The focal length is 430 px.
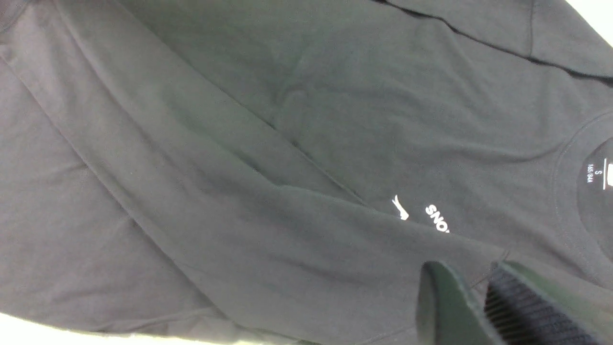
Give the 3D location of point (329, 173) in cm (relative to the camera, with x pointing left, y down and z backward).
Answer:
(-1.3, -0.6, -38.8)

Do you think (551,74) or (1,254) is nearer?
(1,254)

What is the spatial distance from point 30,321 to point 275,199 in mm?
210

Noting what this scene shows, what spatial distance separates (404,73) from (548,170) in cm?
16.1

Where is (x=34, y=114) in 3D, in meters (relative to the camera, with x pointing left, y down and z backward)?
(0.249, -0.059, -0.387)

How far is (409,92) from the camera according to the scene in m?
0.419

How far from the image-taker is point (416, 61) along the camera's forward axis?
1.416 ft

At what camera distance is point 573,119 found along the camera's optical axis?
1.383 feet

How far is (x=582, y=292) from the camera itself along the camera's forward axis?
36.9cm

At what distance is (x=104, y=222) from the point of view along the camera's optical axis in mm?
361

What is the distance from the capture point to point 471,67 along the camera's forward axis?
0.433 metres

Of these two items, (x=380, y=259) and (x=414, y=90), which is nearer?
(x=380, y=259)

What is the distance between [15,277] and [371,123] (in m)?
0.323

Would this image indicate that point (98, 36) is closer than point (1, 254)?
No

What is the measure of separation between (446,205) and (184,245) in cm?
22.8

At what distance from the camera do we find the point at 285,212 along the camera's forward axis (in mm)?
374

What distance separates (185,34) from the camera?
0.423 metres

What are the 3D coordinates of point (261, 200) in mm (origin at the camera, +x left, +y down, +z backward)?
(46, 17, -375)

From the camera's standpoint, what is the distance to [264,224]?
0.369 metres

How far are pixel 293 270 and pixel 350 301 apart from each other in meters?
0.053

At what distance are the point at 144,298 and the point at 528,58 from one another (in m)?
0.423
